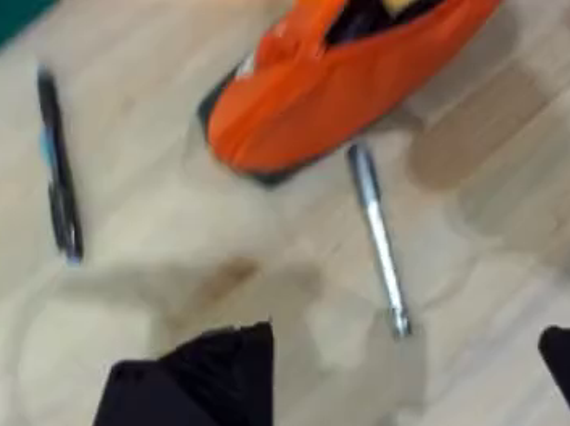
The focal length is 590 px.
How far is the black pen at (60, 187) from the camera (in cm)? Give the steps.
Actual size ≈ 13.4 cm
Edge pixels: (40, 68), (73, 264)
Size in the image = √((73 − 40)² + (264 − 68)²) = 199 px
Distance from the camera = focal length × actual size ÷ size in the image = 590 × 13.4 ÷ 199 = 39.7 cm
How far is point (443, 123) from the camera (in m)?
0.43
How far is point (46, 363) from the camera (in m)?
0.39
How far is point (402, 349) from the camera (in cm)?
41.8
